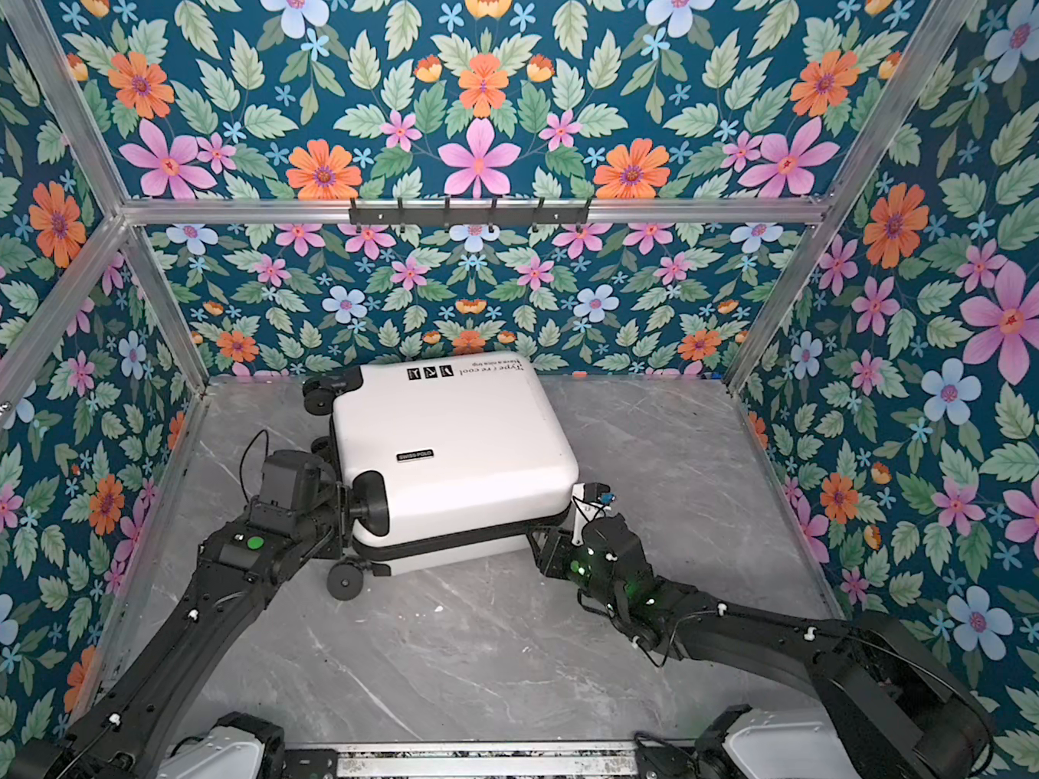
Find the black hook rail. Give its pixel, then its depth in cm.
(399, 215), 93.3 cm
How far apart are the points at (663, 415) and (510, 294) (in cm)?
40.6
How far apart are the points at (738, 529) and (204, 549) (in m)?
0.885
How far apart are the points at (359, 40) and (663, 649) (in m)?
0.868
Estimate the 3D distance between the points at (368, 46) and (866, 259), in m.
0.824
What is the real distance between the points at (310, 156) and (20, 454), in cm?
60.5
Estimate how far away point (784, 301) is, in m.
1.077
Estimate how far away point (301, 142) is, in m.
0.865
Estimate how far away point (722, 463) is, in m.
1.086
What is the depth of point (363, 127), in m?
0.852
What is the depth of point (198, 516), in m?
1.019
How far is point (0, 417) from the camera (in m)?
0.675
